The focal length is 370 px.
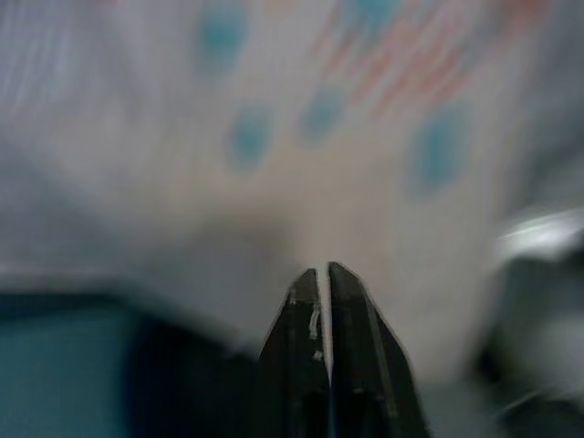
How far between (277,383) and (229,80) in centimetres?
13.7

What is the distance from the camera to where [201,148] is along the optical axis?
0.172 metres

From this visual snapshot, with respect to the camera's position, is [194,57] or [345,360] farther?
[194,57]

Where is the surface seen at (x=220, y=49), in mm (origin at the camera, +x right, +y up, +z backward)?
(-33, 77, -167)

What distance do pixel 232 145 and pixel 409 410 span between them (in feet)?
0.435

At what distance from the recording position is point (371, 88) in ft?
0.530

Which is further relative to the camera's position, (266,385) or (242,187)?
(242,187)

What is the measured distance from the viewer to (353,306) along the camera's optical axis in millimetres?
85

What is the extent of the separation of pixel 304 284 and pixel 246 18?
0.422 ft

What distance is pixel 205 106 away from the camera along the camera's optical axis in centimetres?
17.0

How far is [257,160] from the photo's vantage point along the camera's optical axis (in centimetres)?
16.7

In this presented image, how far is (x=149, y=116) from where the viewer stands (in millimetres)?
178

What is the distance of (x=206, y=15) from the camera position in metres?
0.166

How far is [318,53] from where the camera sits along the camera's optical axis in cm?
16.1

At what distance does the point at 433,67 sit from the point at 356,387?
145 millimetres

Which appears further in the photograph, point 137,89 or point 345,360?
point 137,89

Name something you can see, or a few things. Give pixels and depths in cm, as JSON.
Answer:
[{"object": "pillow", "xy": [301, 137], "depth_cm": 16.4}]

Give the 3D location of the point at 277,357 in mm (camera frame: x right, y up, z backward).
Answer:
(-3, -28, -75)
